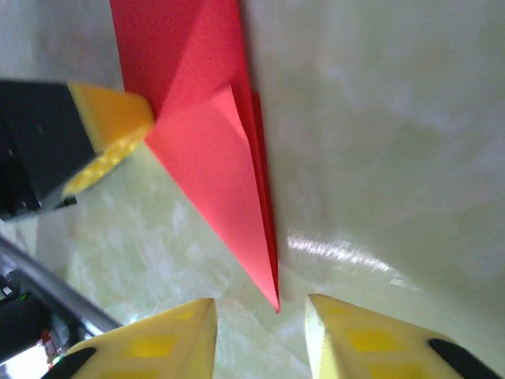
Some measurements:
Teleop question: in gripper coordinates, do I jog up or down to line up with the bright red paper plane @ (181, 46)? Up
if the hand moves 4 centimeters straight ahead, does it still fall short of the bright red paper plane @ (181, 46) Yes
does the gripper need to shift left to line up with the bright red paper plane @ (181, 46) Yes
